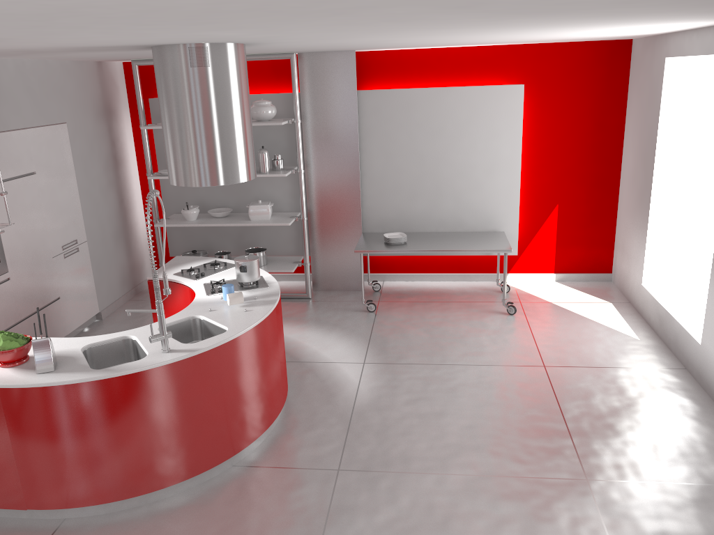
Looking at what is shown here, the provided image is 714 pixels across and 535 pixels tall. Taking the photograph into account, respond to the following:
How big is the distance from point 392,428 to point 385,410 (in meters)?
0.25

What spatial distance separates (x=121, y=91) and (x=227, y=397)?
4597mm

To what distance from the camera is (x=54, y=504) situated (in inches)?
136

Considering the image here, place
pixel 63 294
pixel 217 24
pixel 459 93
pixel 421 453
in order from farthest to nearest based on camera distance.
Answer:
1. pixel 459 93
2. pixel 63 294
3. pixel 421 453
4. pixel 217 24

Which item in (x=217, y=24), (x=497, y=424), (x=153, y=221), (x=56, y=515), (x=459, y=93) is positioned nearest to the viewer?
(x=217, y=24)

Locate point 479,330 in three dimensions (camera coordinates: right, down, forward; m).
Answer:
(1.16, 0.60, 5.86)

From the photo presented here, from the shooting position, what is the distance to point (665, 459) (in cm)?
385

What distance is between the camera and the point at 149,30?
296 centimetres

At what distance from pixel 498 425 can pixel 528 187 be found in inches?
133

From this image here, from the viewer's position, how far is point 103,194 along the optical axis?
6.56 metres

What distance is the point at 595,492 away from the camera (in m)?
3.58

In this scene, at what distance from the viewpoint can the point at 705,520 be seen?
10.9ft

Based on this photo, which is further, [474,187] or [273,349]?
[474,187]

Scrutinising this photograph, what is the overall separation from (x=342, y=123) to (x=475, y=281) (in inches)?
93.9

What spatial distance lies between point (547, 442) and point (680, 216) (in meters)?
2.95

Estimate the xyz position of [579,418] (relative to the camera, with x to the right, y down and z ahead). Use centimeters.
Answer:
(156, 106, 434)

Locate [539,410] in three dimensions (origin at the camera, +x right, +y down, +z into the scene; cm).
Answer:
(131, 103, 446)

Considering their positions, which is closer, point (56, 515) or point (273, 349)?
point (56, 515)

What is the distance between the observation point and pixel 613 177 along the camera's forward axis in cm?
671

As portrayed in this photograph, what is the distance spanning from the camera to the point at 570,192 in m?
6.82

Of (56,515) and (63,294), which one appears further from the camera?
(63,294)

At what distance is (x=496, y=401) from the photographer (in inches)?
181

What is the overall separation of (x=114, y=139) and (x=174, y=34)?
3.93m
